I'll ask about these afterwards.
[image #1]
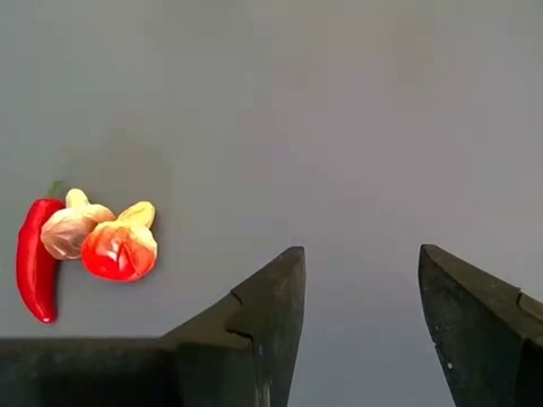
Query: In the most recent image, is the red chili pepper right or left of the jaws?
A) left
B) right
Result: A
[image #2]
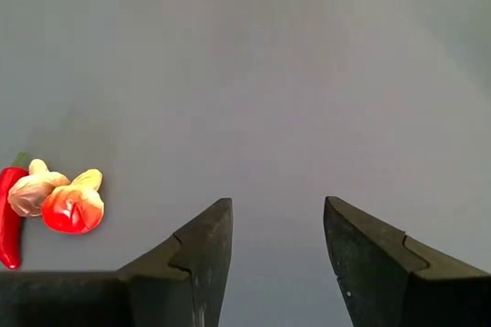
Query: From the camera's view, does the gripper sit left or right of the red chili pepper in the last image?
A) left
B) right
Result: B
